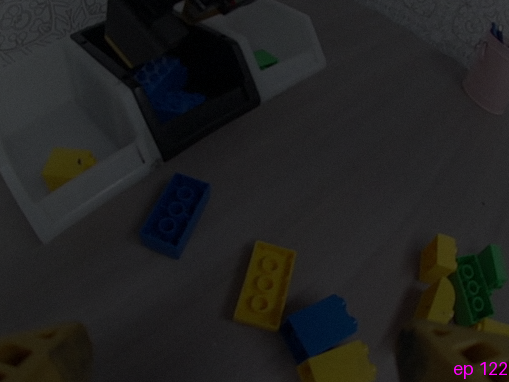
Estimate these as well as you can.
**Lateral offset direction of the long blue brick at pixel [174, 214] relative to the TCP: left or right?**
I'd say left.

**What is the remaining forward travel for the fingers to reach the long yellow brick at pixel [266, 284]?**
I'd say 12.7 centimeters.

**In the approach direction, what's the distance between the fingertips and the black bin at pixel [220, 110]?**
Approximately 25.5 centimeters.

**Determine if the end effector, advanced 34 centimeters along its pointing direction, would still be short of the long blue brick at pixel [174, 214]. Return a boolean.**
false

